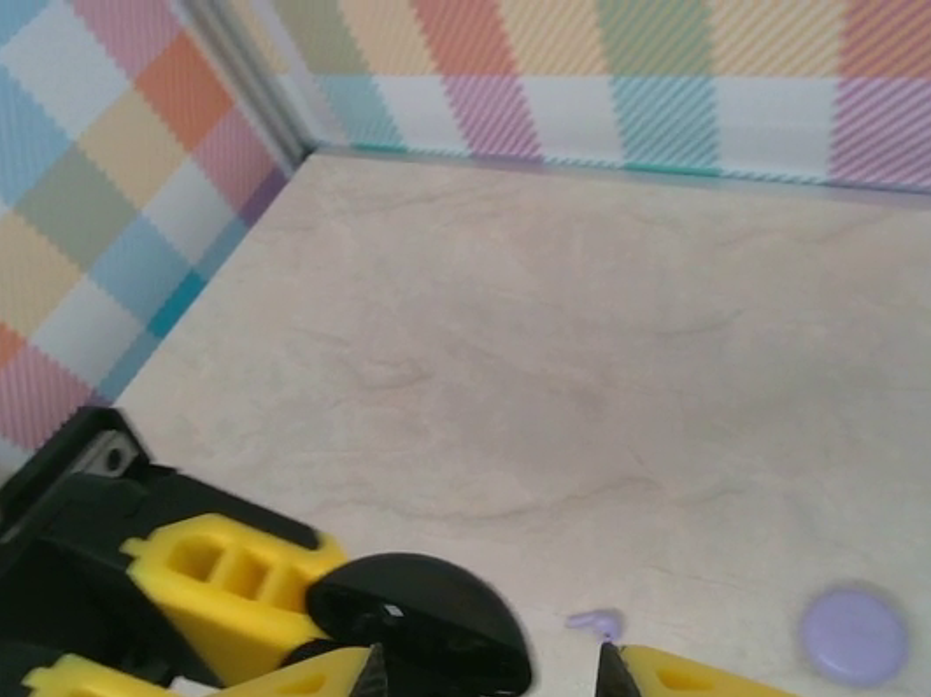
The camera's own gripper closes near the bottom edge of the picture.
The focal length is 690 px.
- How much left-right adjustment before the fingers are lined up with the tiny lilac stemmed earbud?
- Right by 68 mm
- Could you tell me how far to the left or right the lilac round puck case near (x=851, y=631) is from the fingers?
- Right by 189 mm
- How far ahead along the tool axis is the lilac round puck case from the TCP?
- 202 mm
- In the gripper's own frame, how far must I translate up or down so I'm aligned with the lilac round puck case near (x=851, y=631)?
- Down by 180 mm
